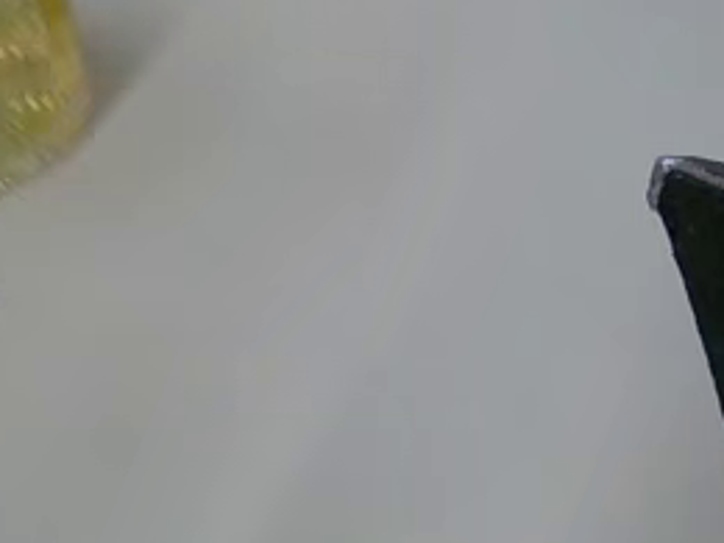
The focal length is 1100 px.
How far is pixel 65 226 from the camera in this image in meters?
0.267

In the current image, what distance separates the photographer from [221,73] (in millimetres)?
300

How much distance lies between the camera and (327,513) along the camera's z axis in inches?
8.76

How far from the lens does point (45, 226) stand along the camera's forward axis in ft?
0.877

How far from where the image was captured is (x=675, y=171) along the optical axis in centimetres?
10.7
